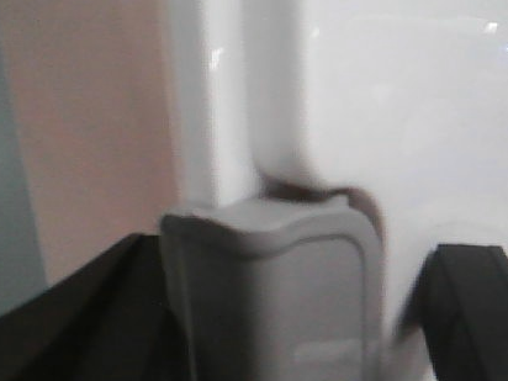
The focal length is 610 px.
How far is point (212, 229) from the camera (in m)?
0.082
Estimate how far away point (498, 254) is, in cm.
11.1
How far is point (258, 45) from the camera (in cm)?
8.3
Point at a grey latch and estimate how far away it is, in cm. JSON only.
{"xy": [274, 279], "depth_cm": 8.4}
